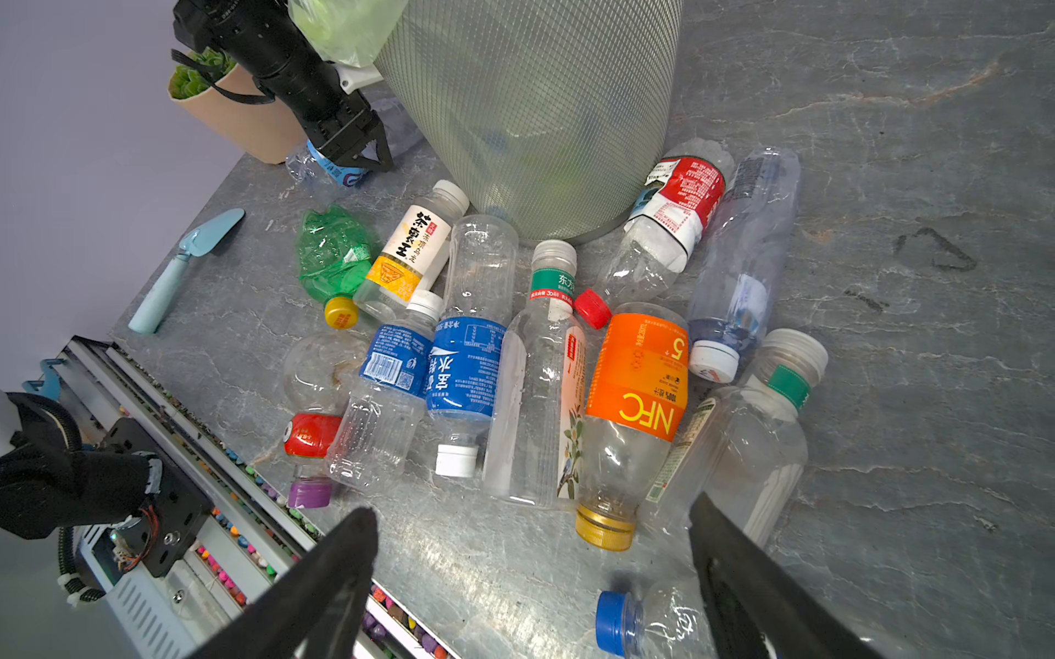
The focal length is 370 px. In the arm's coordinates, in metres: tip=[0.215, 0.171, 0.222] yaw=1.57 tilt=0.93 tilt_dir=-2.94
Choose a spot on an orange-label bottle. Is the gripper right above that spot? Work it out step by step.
Orange-label bottle: pixel (639, 392)
Spot straight below the gripper: (599, 509)
Offset right in the image ~ 0.035 m
Offset up in the image ~ 0.068 m
Image right, in the arm's axes = (cos(yaw), sin(yaw)) = (cos(1.57), sin(1.57)) = (0.001, 1.000)
Image up, in the arm's axes = (-sin(yaw), cos(yaw)) = (-1.000, 0.001)
Move = offset right * image right + offset up * image up = 0.035 * (0.001, 1.000) + 0.068 * (-1.000, 0.001) = (-0.068, 0.035) m
Goal = tip + move = (0.215, 0.171) + (-0.068, 0.035) = (0.147, 0.206) m
Length of the move = sqrt((-0.068)**2 + 0.035**2) = 0.076 m
Lined up (within 0.02 m)? 0.076 >= 0.02, so no
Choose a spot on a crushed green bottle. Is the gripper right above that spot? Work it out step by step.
Crushed green bottle: pixel (335, 241)
Spot straight below the gripper: (599, 509)
Offset right in the image ~ -0.278 m
Offset up in the image ~ 0.261 m
Image right, in the arm's axes = (cos(yaw), sin(yaw)) = (cos(1.57), sin(1.57)) = (0.001, 1.000)
Image up, in the arm's axes = (-sin(yaw), cos(yaw)) = (-1.000, 0.001)
Move = offset right * image right + offset up * image up = -0.278 * (0.001, 1.000) + 0.261 * (-1.000, 0.001) = (-0.261, -0.278) m
Goal = tip + move = (0.215, 0.171) + (-0.261, -0.278) = (-0.046, -0.107) m
Length of the move = sqrt((-0.261)**2 + (-0.278)**2) = 0.381 m
Lined up (within 0.02 m)? 0.381 >= 0.02, so no
